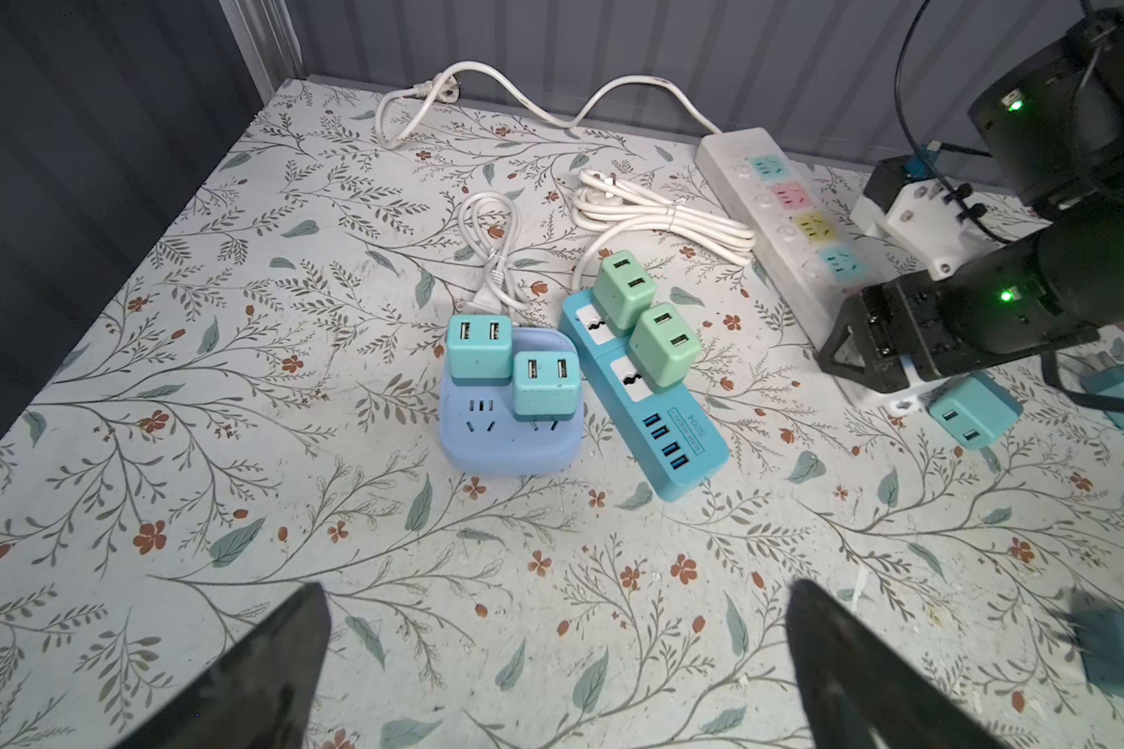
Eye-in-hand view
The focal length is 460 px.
If this photo were flipped top to bottom, which half would the white power strip at <808, 255> appear in, right or left?
right
Looking from the bottom of the picture upward, is the teal power strip at <667, 428> seen earlier than the white power strip at <808, 255>?
yes
